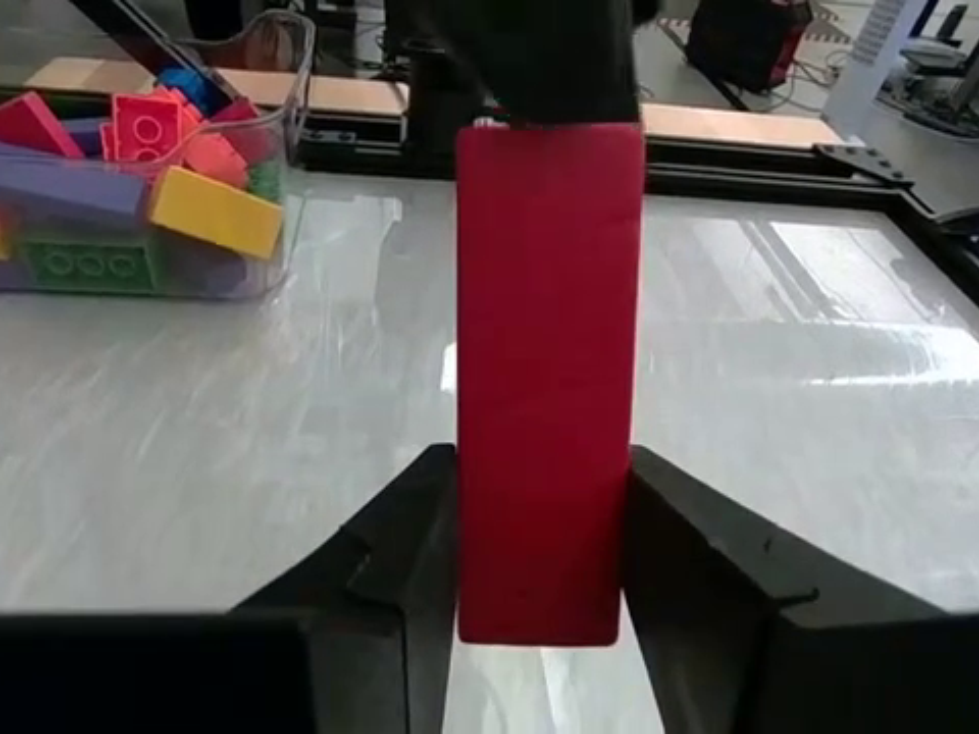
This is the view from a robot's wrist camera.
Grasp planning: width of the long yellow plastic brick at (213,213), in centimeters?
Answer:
3.0 centimeters
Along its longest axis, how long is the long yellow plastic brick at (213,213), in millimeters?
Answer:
61 millimeters
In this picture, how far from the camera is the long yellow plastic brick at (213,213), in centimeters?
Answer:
33.3 centimeters
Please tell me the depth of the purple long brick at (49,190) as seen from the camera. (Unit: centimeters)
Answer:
30.7 centimeters
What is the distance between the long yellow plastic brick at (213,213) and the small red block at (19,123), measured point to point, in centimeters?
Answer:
9.9 centimeters
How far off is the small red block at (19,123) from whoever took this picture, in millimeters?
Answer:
318 millimeters
